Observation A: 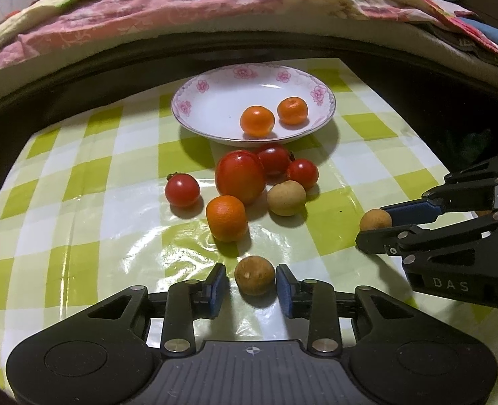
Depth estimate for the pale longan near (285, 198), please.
About 18.3 centimeters.
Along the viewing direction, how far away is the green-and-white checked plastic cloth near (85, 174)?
About 22.8 centimeters.
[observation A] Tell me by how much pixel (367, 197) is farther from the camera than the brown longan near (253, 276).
About 6.9 centimeters.
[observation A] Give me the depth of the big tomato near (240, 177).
About 18.1 centimeters.
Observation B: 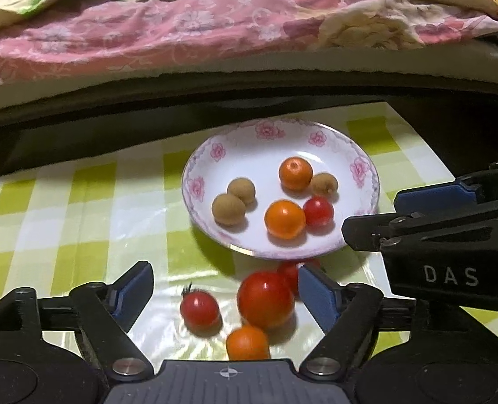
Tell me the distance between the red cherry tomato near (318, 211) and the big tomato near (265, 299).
About 9.5 centimeters.
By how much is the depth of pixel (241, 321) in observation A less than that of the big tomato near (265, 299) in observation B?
6.7 centimeters.
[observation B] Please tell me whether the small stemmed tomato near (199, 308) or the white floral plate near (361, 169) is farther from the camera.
The white floral plate.
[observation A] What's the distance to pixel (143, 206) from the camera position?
About 20.2 centimeters.
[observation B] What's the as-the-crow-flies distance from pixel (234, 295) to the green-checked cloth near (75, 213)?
About 18.8 centimeters.
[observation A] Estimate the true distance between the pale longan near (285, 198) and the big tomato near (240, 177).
About 3.6 centimeters.
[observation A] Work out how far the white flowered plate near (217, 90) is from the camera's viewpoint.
About 30.3 centimeters.
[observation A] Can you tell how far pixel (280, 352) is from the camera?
About 5.7 centimeters.
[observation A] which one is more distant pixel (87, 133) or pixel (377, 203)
Pixel (87, 133).
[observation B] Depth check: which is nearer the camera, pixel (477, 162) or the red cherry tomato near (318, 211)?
The red cherry tomato near (318, 211).
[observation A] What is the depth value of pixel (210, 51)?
About 30.7 centimeters.
